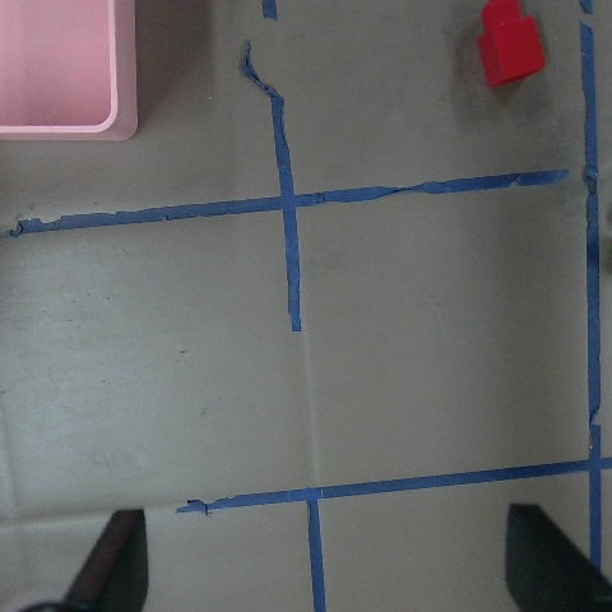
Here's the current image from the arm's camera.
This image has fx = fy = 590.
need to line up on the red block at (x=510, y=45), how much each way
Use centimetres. 15.0 right / 21.8 up
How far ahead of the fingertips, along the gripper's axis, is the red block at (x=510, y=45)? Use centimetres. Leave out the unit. 27.6
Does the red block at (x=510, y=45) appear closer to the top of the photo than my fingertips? yes
